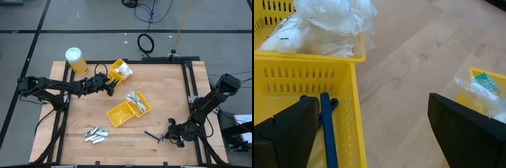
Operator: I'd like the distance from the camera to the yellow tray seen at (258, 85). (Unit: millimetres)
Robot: 207
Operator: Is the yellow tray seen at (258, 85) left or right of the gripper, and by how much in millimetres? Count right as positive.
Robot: -114
